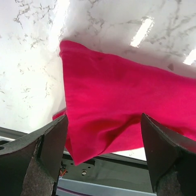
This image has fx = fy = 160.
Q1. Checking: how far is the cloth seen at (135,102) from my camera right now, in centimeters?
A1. around 21.9 centimeters

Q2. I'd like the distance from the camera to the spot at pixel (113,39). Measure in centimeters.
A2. around 18.3 centimeters

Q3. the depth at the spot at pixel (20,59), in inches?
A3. around 8.0 inches

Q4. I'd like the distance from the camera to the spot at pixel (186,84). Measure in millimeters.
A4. around 195 millimeters

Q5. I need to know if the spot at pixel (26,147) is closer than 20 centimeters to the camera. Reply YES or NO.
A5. YES

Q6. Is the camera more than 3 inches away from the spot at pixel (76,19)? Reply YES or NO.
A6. YES

